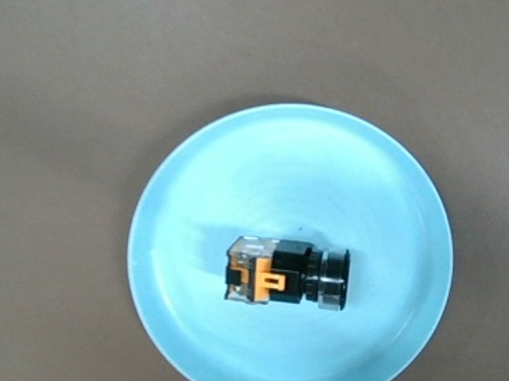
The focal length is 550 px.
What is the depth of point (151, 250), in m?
0.322
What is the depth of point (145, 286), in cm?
32.3
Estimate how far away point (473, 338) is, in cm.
34.3
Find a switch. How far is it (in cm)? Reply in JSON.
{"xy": [284, 277], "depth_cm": 29.3}
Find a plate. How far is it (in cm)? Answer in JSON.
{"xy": [281, 173], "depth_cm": 31.5}
